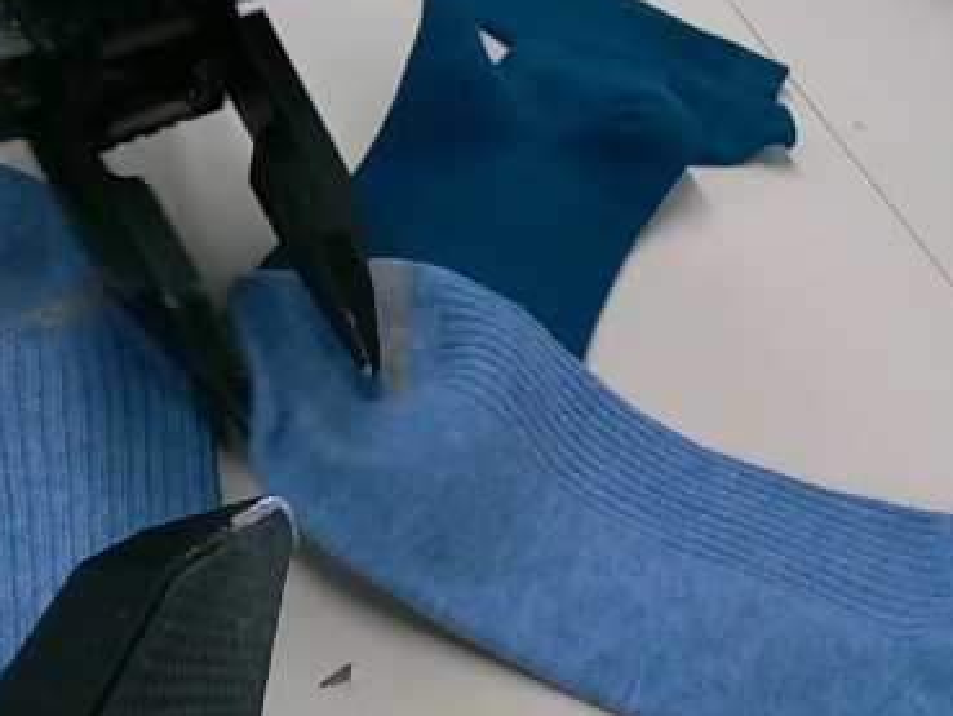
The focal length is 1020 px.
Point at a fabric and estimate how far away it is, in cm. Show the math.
Pixel: (520, 174)
Opposite edges: (390, 109), (639, 230)
Apparent span = sqrt((639 - 390)^2 + (230 - 109)^2) = 277 px
Actual span: about 8.1 cm
Depth = focal length * actual span / apparent span = 1020 * 8.1 / 277 = 29.8 cm
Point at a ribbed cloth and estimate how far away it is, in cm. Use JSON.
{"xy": [807, 631], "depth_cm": 22.5}
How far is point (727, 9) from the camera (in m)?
0.44
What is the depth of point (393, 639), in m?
0.20
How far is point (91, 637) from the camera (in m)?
0.07
